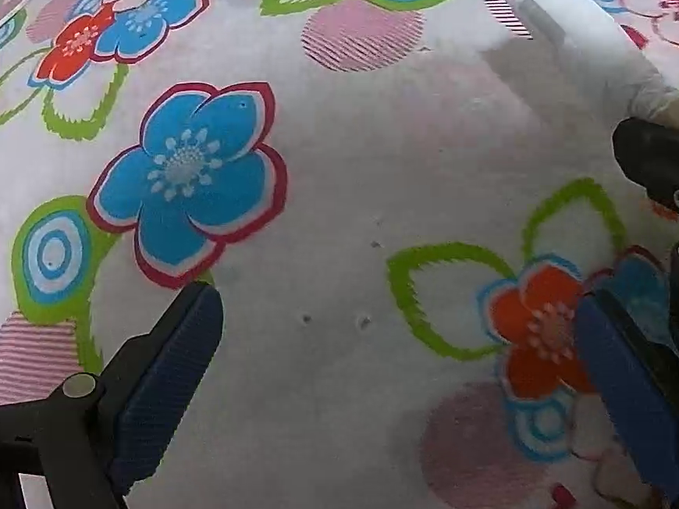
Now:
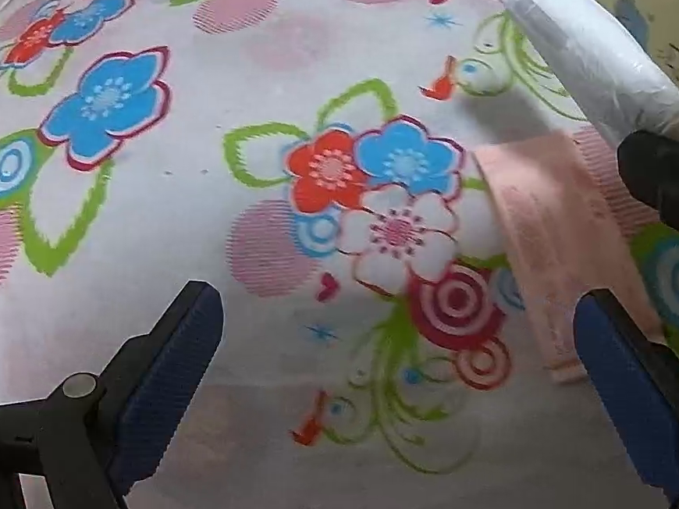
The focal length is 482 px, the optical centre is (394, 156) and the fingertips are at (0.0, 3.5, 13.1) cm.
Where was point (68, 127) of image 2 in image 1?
[132, 205]
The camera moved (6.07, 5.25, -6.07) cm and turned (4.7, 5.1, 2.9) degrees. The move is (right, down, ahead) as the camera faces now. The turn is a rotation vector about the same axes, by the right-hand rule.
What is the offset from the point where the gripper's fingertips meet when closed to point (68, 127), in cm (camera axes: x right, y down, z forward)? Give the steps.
Match in image 1: (132, 205)
Lens distortion: too large to triangulate
Estimated depth ≈ 21.4 cm
Right of the camera ≈ -17.4 cm
Down from the camera ≈ -1.5 cm
Offset = (right, down, depth) - fingertips = (-17.4, -1.5, 21.4) - (0.0, 3.5, 13.1) = (-17.4, -5.0, 8.3) cm
Would closing now pinch that exact spot? no
